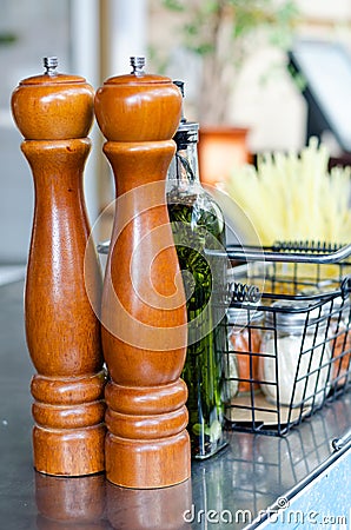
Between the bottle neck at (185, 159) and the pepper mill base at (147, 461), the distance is 0.225 m.
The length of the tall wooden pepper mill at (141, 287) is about 0.295 m.
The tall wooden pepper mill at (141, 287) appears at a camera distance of 0.995 m.
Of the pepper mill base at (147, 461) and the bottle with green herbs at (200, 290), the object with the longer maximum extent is the bottle with green herbs.
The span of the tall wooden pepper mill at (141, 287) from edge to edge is 0.051 m.
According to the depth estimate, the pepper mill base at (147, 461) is 1.026 m from the camera.
